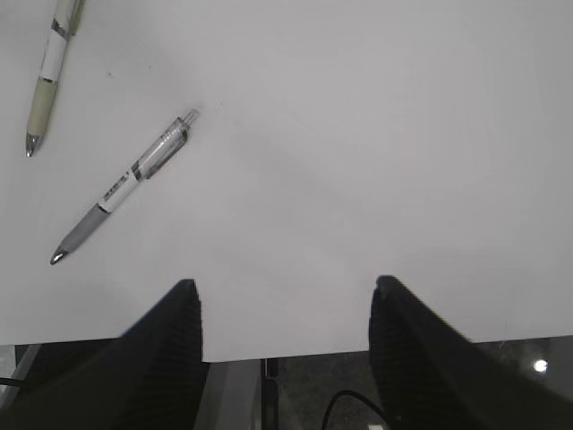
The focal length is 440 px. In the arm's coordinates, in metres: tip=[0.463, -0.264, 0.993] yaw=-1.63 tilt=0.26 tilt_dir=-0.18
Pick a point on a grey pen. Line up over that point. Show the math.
Grey pen: pixel (174, 138)
Where the gripper would land: (269, 184)
Offset right in the picture ≈ -0.067 m
Offset up in the picture ≈ 0.034 m
Picture right, in the arm's axes = (cos(yaw), sin(yaw)) = (cos(-1.63), sin(-1.63)) = (-0.059, -0.998)
Picture up, in the arm's axes = (-sin(yaw), cos(yaw)) = (0.998, -0.059)
Move = offset right × picture right + offset up × picture up = -0.067 × (-0.059, -0.998) + 0.034 × (0.998, -0.059) = (0.038, 0.065) m
New position = tip + move = (0.463, -0.264) + (0.038, 0.065) = (0.501, -0.199) m
Distance to move = √(0.038² + 0.065²) = 0.075 m
Lined up before moving (within 0.02 m)? 0.075 ≥ 0.02, so no
